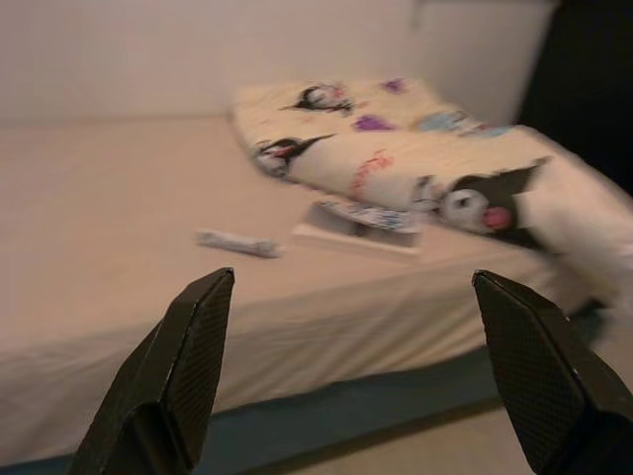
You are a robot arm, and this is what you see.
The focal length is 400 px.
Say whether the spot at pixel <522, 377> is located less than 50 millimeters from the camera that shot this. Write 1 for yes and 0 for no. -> 0
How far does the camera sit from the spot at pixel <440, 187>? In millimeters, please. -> 679 millimeters
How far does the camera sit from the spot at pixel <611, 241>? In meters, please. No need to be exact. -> 0.58 meters
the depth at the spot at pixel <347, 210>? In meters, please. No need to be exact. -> 0.70 meters
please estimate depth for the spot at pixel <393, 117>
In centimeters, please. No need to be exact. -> 106 centimeters
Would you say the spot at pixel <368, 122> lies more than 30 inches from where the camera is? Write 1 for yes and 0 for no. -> 1
